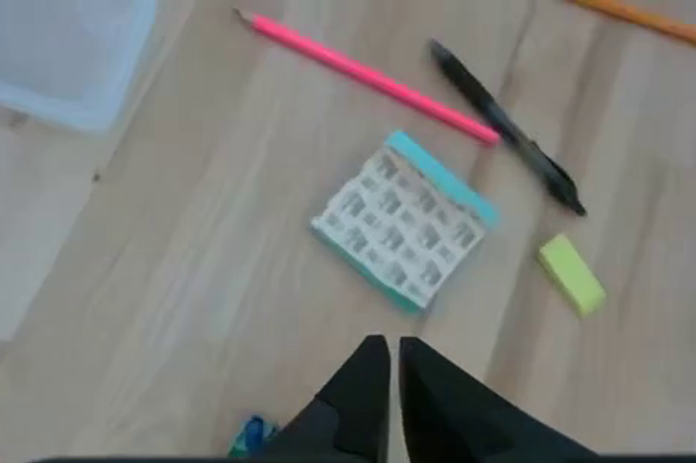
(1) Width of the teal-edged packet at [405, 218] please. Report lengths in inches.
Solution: 2.9 inches.
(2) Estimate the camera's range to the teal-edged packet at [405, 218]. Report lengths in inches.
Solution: 10.3 inches.
